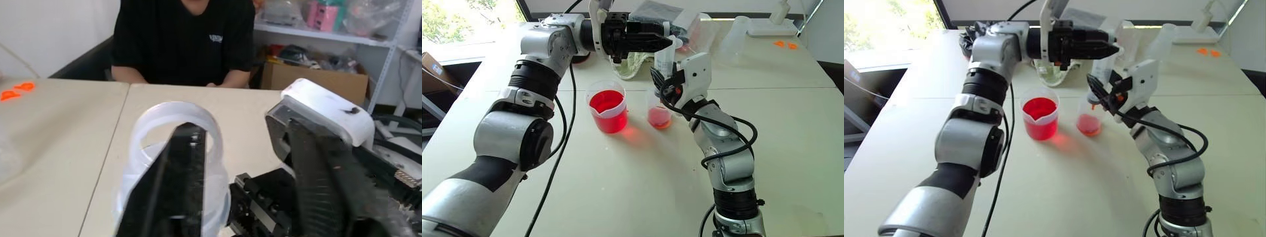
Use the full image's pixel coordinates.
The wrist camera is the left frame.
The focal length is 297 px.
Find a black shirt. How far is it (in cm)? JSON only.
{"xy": [186, 22], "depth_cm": 94.3}
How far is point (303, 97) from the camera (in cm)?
14.4
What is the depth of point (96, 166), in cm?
43.6
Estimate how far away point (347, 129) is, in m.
0.124
